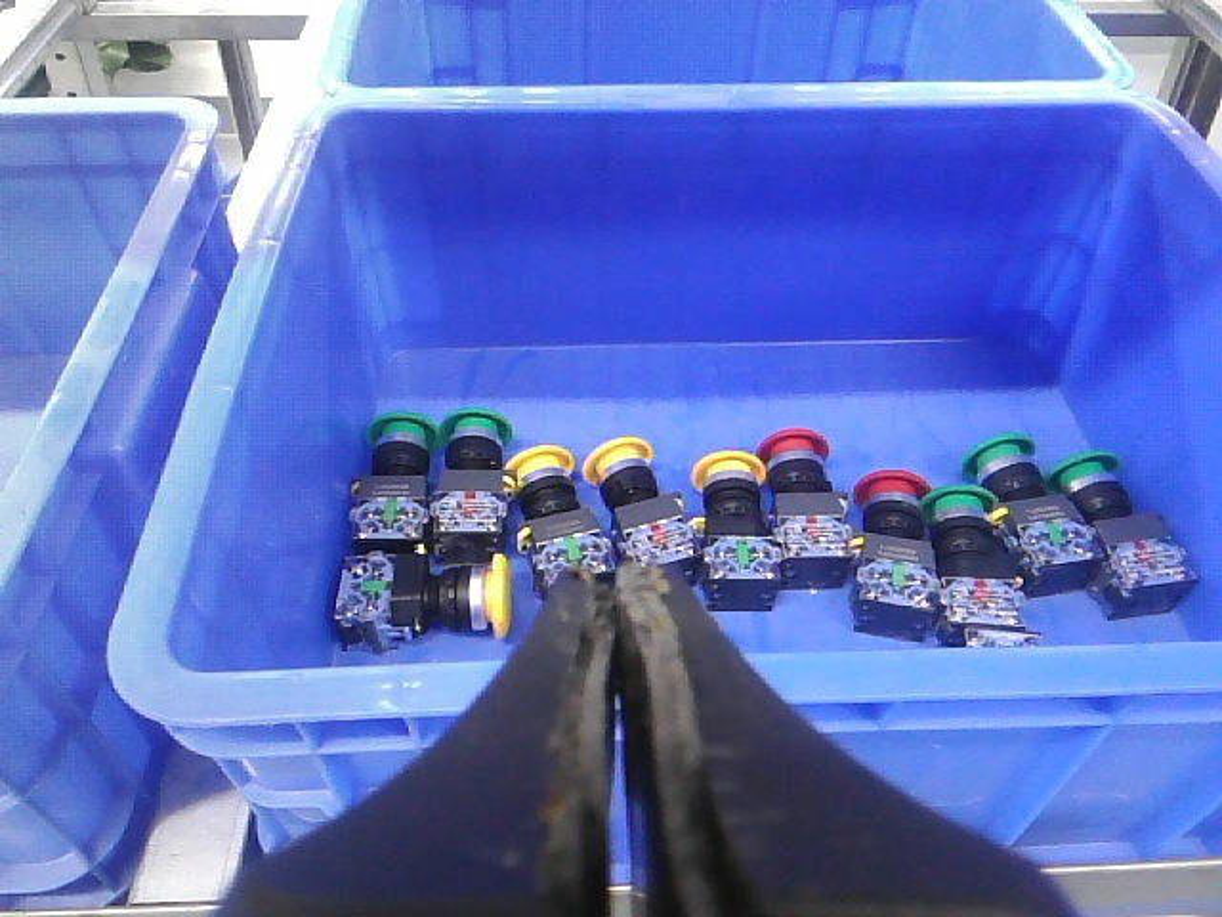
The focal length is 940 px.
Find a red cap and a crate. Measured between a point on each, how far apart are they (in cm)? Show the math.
Red cap: pixel (892, 478), depth ≈ 46.6 cm
Crate: pixel (392, 42), depth ≈ 59.2 cm
Gap in the image plane ≈ 38.2 cm
Depth gap = 59.2 − 46.6 = 12.6 cm
Distance = √(gap in the image plane² + depth gap²) = √(38.2² + 12.6²) = 40.2 cm
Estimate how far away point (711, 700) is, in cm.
8.2
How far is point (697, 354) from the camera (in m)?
0.57
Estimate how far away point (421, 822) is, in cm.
6.2
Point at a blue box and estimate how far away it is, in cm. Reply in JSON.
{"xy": [909, 272], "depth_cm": 54.0}
